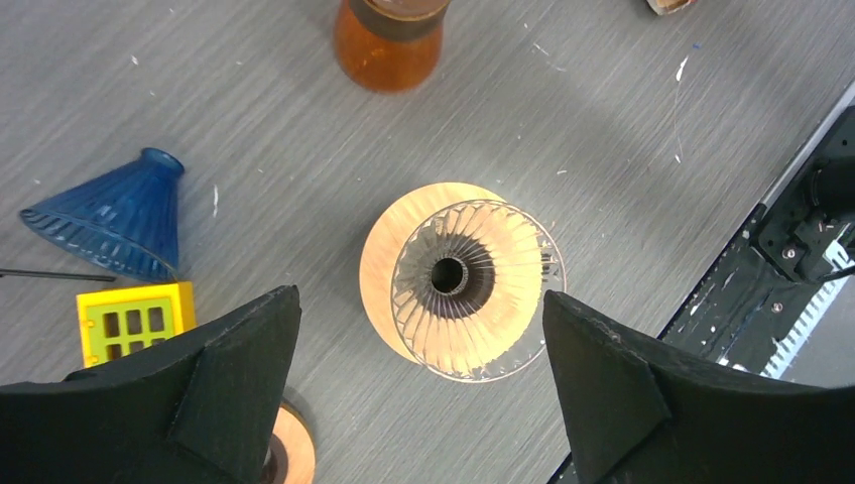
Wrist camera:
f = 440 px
[INFO] the blue ribbed cone seen at [111, 219] side relative to gripper (left/right): left
[INFO] the blue ribbed cone seen at [111, 219] depth from viewpoint (m): 0.261
